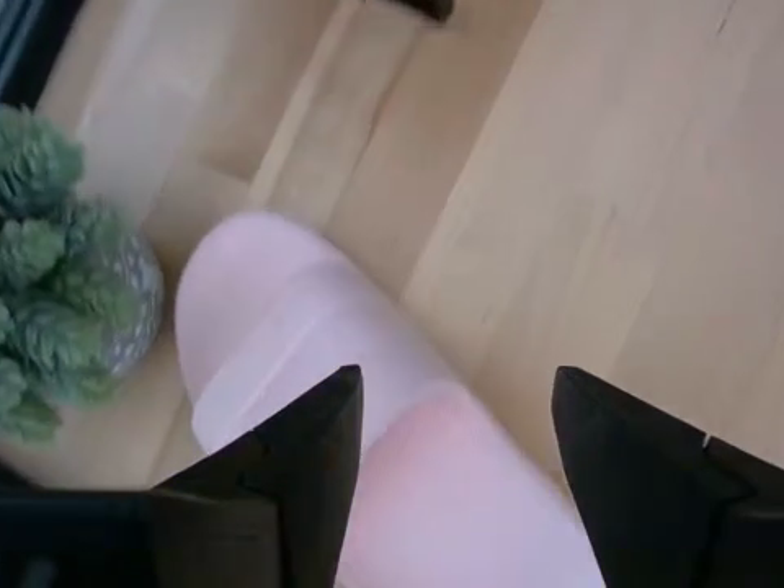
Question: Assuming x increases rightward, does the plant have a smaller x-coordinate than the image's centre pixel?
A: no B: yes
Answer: B

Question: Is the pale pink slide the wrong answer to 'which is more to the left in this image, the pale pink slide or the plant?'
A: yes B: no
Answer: A

